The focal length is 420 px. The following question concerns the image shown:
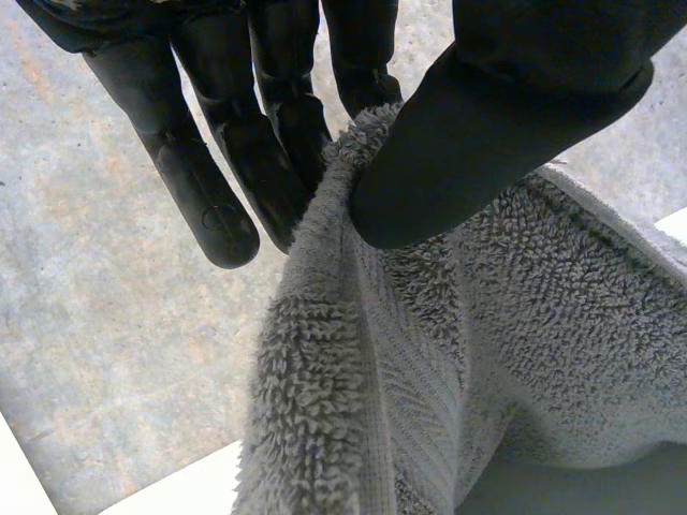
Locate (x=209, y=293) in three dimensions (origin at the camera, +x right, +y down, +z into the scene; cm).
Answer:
(-19.9, 4.8, 62.3)

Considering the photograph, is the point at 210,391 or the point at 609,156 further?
the point at 609,156

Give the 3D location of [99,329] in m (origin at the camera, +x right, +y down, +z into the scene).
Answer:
(-0.345, 0.097, 0.589)

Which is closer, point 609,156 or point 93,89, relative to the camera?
point 93,89

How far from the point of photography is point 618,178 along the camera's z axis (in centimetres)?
79.0

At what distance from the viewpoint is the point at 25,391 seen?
57.0cm

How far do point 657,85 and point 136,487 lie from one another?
1142 millimetres

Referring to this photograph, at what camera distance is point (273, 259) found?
64.4 cm

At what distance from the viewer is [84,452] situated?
590 millimetres

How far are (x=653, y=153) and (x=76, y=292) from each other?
102.7 centimetres

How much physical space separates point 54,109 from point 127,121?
3.62 inches

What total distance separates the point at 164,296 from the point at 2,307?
0.672ft

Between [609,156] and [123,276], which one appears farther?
[609,156]

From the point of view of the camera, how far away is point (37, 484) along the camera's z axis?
56.4cm

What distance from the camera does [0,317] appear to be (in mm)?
561

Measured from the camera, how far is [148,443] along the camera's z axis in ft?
1.997

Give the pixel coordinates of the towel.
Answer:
(429, 354)

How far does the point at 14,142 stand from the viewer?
22.04 inches
